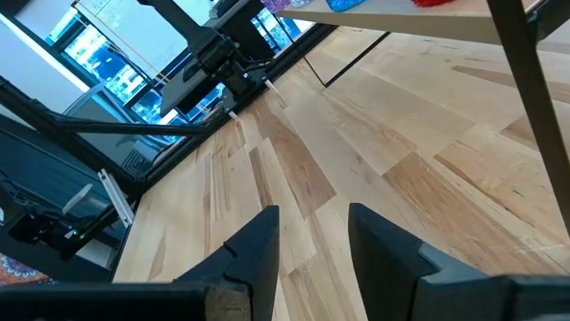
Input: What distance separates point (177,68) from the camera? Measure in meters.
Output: 3.276
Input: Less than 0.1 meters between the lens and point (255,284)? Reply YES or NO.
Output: YES
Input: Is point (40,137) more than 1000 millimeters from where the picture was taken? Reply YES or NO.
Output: YES
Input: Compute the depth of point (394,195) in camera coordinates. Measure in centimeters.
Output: 27.2
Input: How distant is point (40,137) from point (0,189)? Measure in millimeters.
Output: 3045
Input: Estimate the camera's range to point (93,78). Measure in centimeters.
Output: 337.9
